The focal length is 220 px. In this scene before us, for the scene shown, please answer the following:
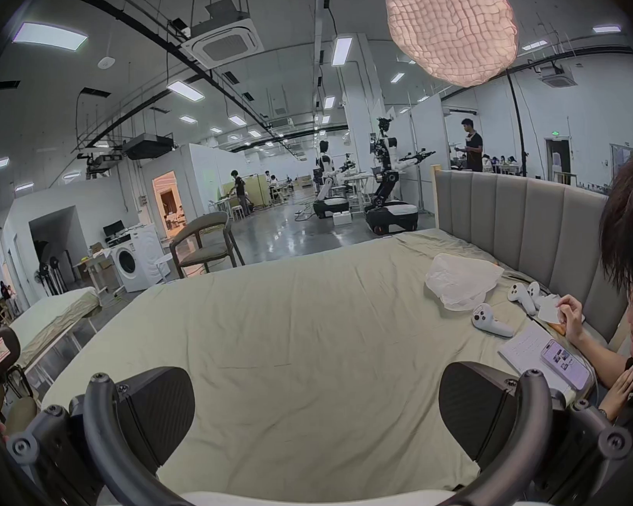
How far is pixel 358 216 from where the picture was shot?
4.027 m

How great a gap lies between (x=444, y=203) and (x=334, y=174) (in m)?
3.219

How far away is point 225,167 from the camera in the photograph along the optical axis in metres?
7.254

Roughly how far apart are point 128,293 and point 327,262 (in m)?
3.333

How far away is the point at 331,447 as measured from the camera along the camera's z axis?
288 mm

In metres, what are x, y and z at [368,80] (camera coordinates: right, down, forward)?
(1.496, -5.019, 4.998)

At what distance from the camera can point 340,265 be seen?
1.007m

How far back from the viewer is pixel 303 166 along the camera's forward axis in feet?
25.298

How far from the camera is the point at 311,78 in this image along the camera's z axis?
6.249 m

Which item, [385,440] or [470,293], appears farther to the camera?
[470,293]

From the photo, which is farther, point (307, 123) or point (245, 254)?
point (307, 123)

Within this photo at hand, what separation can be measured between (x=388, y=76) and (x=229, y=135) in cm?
641.1

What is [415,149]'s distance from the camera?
10.380ft

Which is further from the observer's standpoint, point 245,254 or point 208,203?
point 208,203

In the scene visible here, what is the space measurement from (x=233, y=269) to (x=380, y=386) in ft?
3.528

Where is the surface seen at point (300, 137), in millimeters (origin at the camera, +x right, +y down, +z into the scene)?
(-631, -4404, 7631)

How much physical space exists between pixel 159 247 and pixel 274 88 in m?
7.241

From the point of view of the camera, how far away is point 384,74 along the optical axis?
19.644ft

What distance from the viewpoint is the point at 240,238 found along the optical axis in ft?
14.992

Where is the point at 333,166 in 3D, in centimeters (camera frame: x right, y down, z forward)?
(32.8, -170.4, 412.0)

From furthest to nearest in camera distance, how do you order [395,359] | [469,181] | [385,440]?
[469,181], [395,359], [385,440]

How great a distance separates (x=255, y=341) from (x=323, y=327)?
0.691 feet

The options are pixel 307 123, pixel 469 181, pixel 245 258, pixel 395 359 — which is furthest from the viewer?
pixel 307 123
